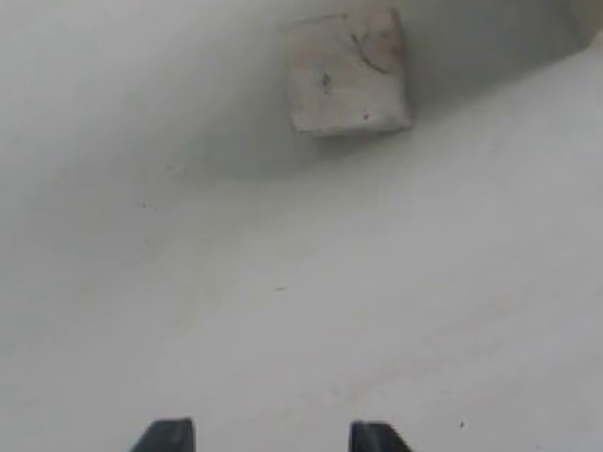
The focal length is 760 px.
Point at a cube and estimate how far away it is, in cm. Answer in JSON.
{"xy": [348, 72], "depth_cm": 26.7}
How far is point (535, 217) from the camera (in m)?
0.294
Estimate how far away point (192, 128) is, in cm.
32.5
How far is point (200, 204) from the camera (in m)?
0.328
